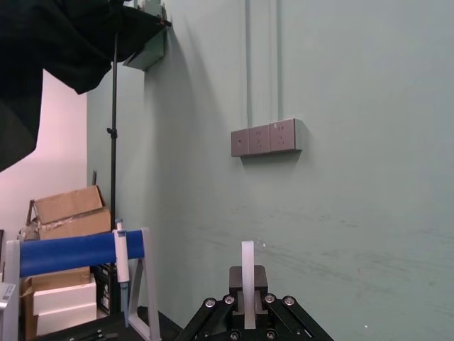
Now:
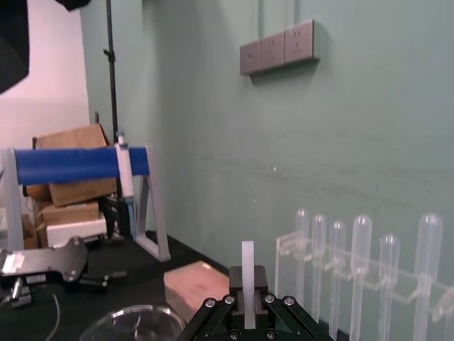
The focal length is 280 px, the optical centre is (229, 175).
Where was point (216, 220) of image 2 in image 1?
[207, 291]
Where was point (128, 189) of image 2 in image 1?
[124, 274]
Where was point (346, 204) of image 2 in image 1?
[331, 286]
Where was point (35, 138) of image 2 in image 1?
[32, 201]
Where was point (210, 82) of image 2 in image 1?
[204, 158]
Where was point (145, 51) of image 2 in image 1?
[145, 123]
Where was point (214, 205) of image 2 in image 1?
[206, 275]
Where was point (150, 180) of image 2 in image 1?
[144, 262]
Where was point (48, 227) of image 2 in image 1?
[36, 293]
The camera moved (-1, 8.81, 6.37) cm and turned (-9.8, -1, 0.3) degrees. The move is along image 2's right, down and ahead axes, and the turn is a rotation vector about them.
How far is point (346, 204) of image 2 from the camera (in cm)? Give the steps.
Match in image 1: (331, 286)
Lens distortion: small
With the camera's turn undone = (331, 286) rotated by (9.8, 1, -0.3) degrees = (332, 234)
Disparity in y = 234 − 204 = 30 px
Pixels from centre = 234 − 175 = 59 px
Depth = (focal length × move down − pixels from centre × move ahead) / disparity = (280 × 8.81 − 59 × 6.37) / 30 = (2466.8 − 375.83) / 30 = 2090.97 / 30 = 69.7 cm
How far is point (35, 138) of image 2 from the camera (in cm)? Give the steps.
Match in image 1: (32, 201)
Lens distortion: small
With the camera's turn undone = (32, 201) rotated by (9.8, 1, -0.3) degrees = (40, 154)
Disparity in y = 154 − 138 = 16 px
Pixels from centre = 154 − 175 = -21 px
Depth = (focal length × move down − pixels from centre × move ahead) / disparity = (280 × 8.81 − (-21) × 6.37) / 16 = (2466.8 − (-133.77)) / 16 = 2600.57 / 16 = 162.5 cm
